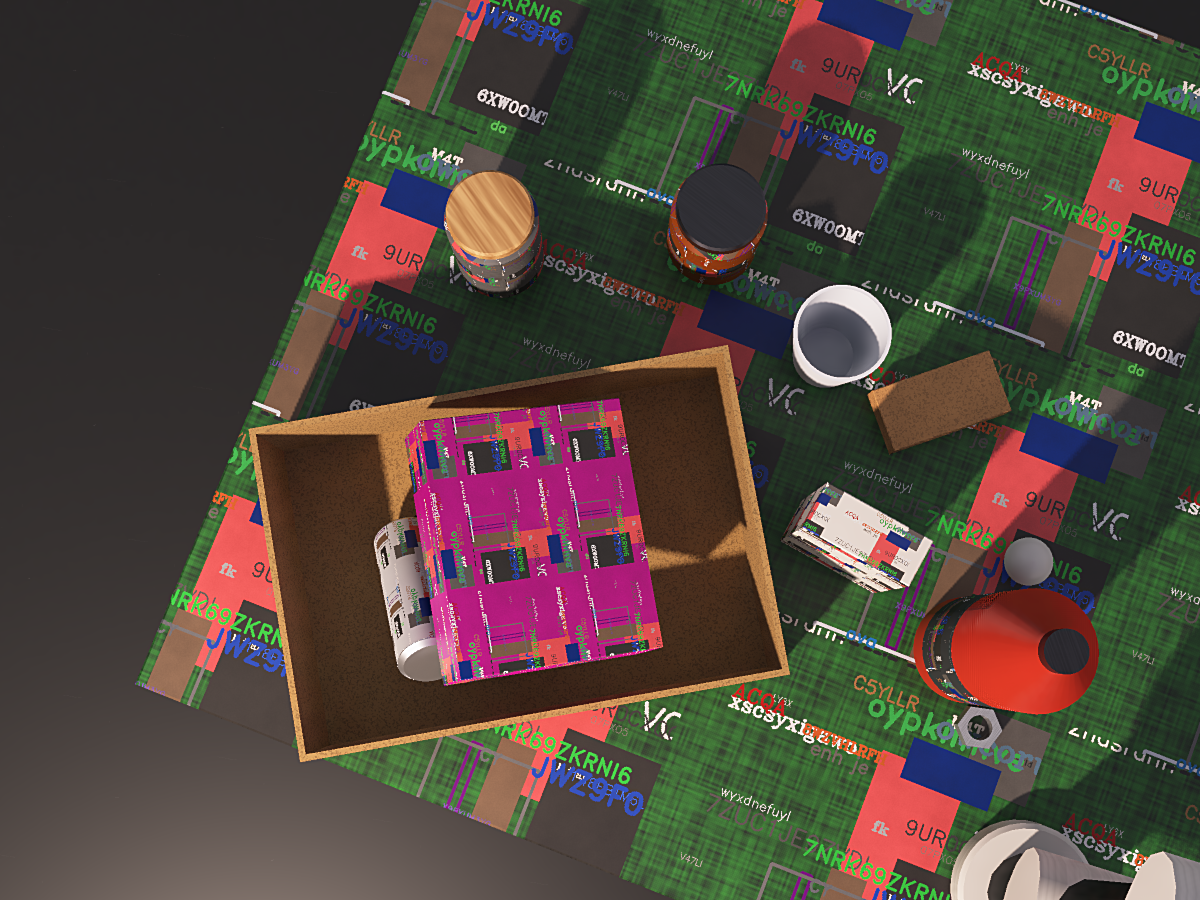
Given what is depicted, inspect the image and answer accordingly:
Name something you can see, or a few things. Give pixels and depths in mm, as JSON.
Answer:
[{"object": "can", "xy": [407, 599], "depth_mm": 1329}, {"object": "ball", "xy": [1028, 561], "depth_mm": 1396}]

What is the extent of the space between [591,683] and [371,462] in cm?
26.3

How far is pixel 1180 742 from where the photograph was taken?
1418mm

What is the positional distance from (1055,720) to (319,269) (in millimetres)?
730

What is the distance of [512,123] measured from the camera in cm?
147.8

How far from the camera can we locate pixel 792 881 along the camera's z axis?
1405 millimetres

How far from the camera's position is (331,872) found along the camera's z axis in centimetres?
210.3

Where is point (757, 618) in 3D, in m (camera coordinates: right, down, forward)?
(0.132, 0.141, 1.426)

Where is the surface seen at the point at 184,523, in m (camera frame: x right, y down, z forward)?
(-0.525, 0.093, 2.152)

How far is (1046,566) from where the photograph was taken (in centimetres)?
139.8

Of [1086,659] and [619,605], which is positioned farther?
[619,605]

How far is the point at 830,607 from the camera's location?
1430 millimetres

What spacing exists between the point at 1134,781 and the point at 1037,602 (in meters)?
0.32

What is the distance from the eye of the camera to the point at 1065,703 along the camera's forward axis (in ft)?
3.89

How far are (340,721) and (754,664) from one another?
1.143 ft

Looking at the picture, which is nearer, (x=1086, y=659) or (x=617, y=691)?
(x=1086, y=659)

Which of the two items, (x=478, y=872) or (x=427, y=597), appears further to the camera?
(x=478, y=872)

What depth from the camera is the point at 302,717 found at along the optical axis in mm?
1313
